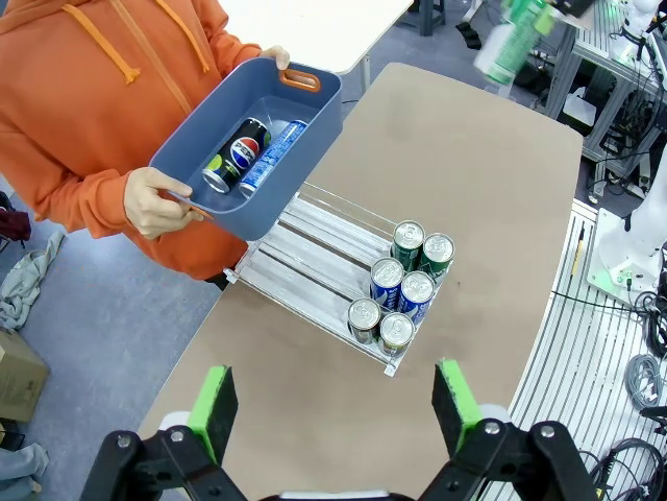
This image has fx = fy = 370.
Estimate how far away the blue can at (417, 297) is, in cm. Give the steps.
True size: about 4.7 cm
Opposite edges: (401, 290), (429, 302)
Apparent size = sqrt((429 - 401)^2 + (302 - 290)^2) = 30 px
Depth = focal length * true size / apparent size = 370 * 4.7 / 30 = 58.0 cm
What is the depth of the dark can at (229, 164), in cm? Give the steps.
True size: about 12.4 cm
Opposite edges: (211, 187), (263, 124)
Apparent size = sqrt((263 - 211)^2 + (187 - 124)^2) = 82 px
Depth = focal length * true size / apparent size = 370 * 12.4 / 82 = 56.0 cm
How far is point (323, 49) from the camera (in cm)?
106.0
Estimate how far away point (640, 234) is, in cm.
65.9
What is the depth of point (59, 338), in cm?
166.5
